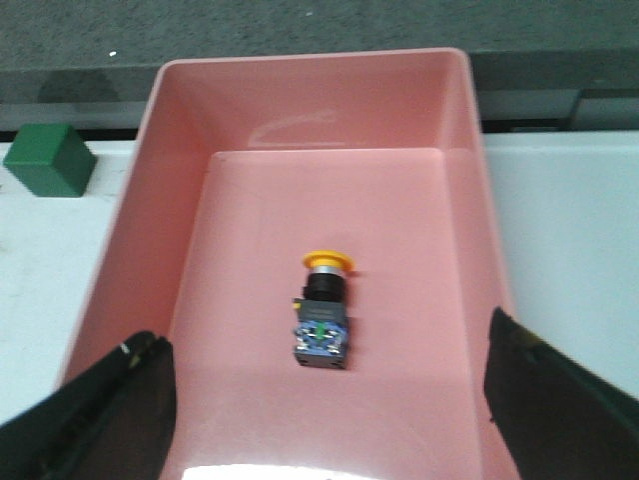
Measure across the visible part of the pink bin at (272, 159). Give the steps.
Real size ≈ 23.3 cm
Edge pixels: (96, 281), (499, 262)
Apparent size = √((499 − 96)² + (281 − 262)²) = 403 px
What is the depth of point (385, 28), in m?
0.410
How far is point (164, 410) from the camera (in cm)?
11.2
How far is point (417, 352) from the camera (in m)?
0.346
